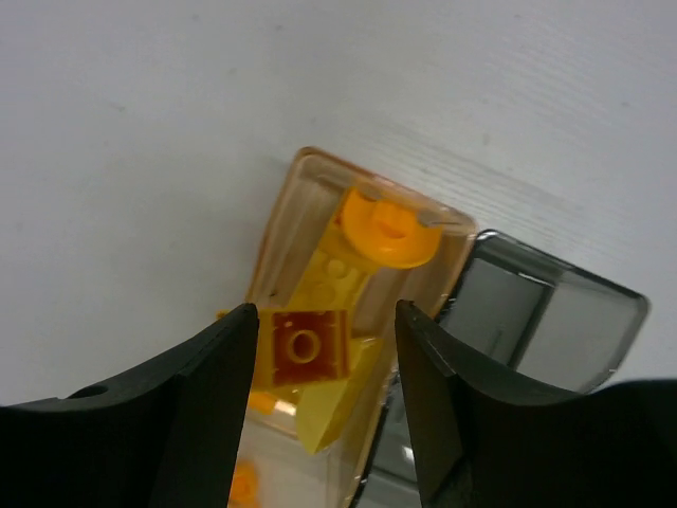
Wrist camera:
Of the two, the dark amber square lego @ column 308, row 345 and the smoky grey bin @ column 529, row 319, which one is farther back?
The smoky grey bin, by depth.
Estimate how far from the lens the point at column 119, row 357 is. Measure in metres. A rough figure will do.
About 0.24 m.
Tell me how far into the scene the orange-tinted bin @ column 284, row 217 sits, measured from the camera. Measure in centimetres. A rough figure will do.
That's 23 cm.
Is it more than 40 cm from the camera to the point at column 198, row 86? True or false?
False
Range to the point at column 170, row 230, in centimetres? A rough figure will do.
Roughly 23 cm from the viewpoint.
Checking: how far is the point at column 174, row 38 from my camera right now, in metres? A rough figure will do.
The depth is 0.22 m.
